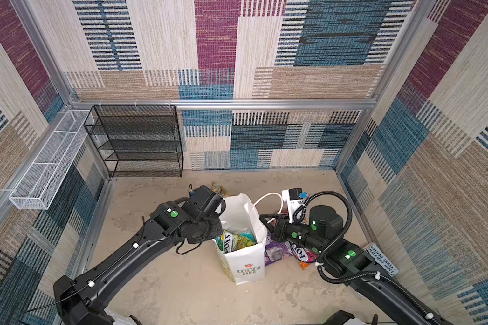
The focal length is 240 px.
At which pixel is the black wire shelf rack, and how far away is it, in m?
(139, 140), 1.135 m
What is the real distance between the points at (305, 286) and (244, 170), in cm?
63.8
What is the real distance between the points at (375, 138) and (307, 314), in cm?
75.5
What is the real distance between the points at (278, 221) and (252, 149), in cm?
61.0
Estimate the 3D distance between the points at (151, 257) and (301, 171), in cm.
101.3
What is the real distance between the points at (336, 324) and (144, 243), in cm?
57.0
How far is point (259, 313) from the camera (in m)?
0.813
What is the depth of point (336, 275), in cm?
53.0
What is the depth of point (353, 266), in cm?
51.1
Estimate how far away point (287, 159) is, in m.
1.254
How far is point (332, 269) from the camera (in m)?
0.536
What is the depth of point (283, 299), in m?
0.840
